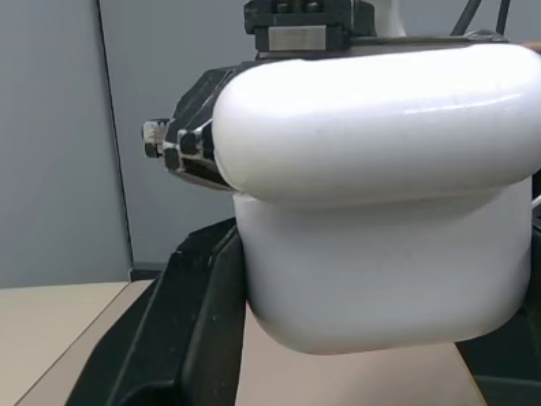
(1) is the spot at 392,371 closer than 100 cm to the camera
Return a boolean.
Solution: True
(2) Check whether the distance from the camera to the spot at 456,186 is below 3.9 cm. Return a boolean.
Solution: False
(3) distance from the spot at 456,186 to the spot at 444,290? Roughly is fine.
Solution: About 2 cm
(4) Looking at this photo, what's the depth of the spot at 467,89? Roughly is fine.
Solution: About 7 cm
(5) The spot at 392,371 to the spot at 391,70, how far? Roughly is fine.
Solution: About 41 cm
(6) What's the z-distance of the spot at 365,178 from the camera? Roughly is fine.
Solution: About 7 cm
(7) What depth does the camera see the spot at 444,290 at? Roughly is fine.
Solution: About 9 cm
